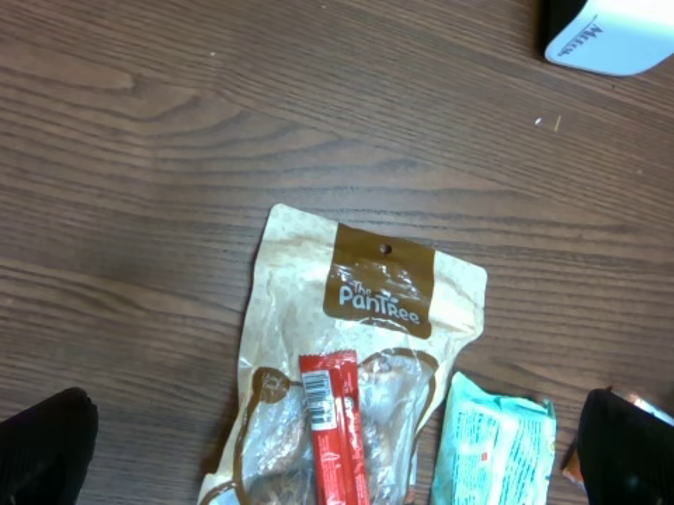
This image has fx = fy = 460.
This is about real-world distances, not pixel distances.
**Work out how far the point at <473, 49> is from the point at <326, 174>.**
~5.7 in.

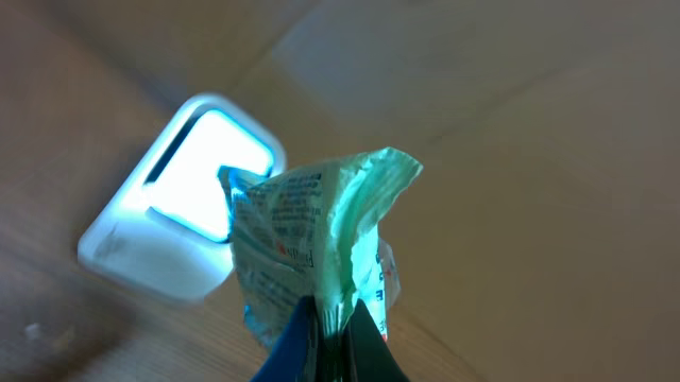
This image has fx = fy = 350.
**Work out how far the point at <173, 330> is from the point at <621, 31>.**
~13.9 in.

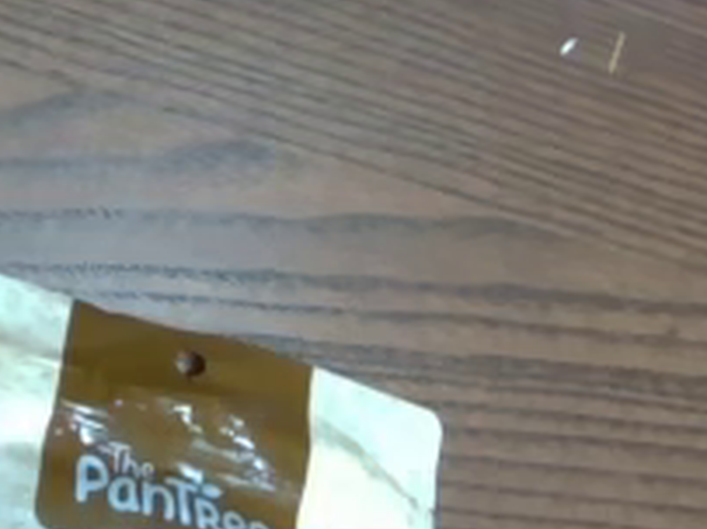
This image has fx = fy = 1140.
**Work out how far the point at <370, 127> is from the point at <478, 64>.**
~1.6 in.

